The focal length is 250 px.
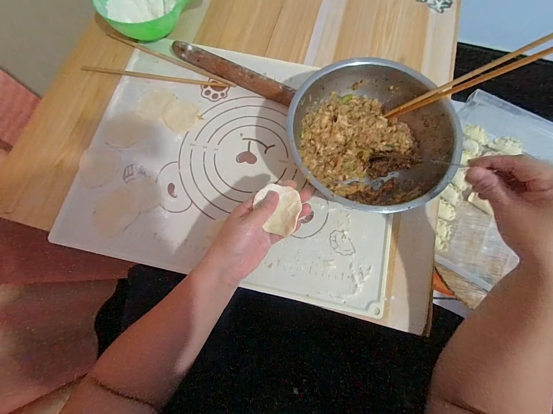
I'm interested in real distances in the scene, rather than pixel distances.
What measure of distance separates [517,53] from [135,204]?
0.54 metres

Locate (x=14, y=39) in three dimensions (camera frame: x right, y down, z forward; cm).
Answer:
(-62.5, -40.0, 58.6)

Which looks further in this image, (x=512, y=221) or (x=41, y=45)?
(x=41, y=45)

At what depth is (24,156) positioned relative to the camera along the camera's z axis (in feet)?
1.31

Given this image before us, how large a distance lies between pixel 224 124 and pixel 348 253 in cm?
29.4

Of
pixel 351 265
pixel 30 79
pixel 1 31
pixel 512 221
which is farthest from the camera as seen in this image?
pixel 30 79

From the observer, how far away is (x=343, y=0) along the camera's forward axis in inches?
19.49

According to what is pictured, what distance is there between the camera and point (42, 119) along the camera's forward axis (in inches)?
16.47

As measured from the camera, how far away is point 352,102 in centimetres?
40.0

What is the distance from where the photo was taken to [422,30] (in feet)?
1.58

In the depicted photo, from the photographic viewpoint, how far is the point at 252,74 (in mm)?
416

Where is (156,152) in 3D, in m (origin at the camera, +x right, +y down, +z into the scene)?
(-0.198, -0.090, 0.406)

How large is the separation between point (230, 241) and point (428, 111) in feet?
1.14

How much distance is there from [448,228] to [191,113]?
0.51 metres

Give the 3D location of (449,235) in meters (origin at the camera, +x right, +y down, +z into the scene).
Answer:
(0.322, 0.054, 0.457)

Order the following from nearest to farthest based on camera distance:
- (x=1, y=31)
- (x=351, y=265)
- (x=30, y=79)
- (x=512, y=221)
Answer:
(x=512, y=221)
(x=351, y=265)
(x=1, y=31)
(x=30, y=79)

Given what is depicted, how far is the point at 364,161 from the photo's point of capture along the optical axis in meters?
0.39

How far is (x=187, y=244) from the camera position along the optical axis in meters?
0.37

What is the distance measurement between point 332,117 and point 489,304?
1.049ft

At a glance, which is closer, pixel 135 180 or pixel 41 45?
pixel 135 180

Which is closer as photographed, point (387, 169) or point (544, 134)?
point (387, 169)

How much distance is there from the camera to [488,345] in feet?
0.89

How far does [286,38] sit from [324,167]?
0.918ft
